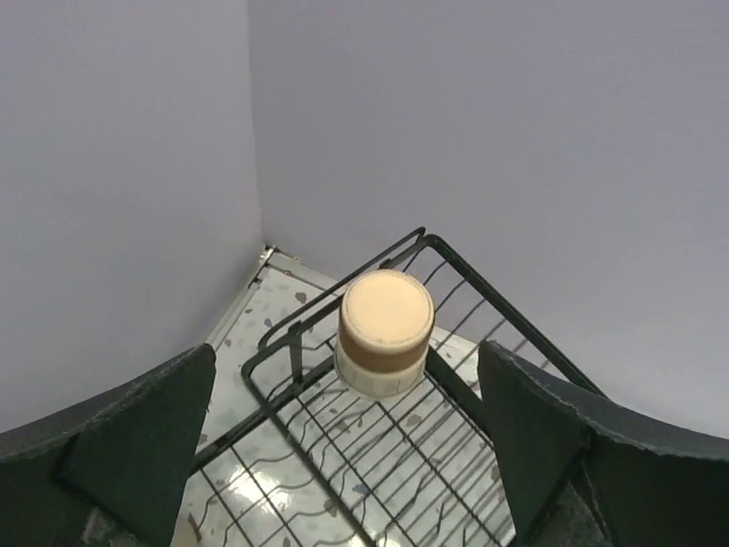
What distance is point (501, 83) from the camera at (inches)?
About 13.3 in from the camera.
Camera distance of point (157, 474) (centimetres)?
10.7 cm from the camera.
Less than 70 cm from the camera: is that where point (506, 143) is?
Yes
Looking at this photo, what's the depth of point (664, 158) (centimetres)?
Roughly 33.0 cm.
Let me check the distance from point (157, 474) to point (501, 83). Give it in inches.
13.3 in
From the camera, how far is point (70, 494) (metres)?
Estimated at 0.076 m.
